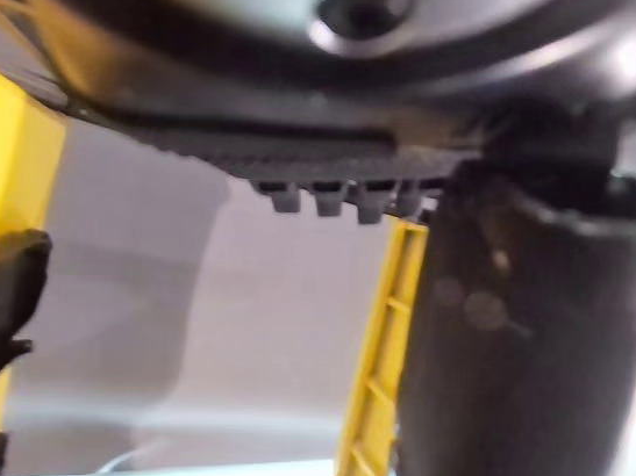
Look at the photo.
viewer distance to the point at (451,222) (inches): 2.6
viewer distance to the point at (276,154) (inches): 2.5
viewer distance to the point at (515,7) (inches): 1.7
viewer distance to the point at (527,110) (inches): 2.0
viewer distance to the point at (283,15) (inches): 1.8
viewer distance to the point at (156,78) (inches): 2.1
